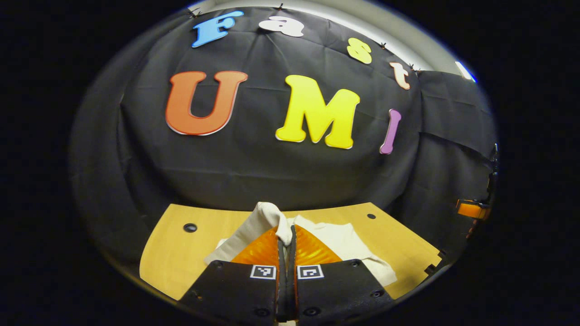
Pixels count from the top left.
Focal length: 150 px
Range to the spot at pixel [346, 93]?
Roughly 498 mm

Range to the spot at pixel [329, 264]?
Roughly 65 mm

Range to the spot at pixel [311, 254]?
Roughly 85 mm

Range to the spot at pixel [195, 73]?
Roughly 344 mm

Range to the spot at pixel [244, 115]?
Roughly 449 mm

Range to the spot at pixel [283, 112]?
Roughly 475 mm

